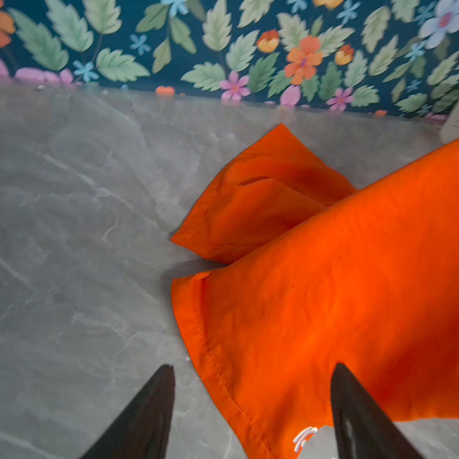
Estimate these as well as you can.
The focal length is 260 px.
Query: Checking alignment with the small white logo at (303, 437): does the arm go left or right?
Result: My answer: right.
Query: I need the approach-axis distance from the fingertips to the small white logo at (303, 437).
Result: It's 6.8 cm.
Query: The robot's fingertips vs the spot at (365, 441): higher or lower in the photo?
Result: In the photo, the robot's fingertips appear higher than the spot at (365, 441).
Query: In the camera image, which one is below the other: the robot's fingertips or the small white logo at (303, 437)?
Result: In the camera image, the small white logo at (303, 437) is below the robot's fingertips.
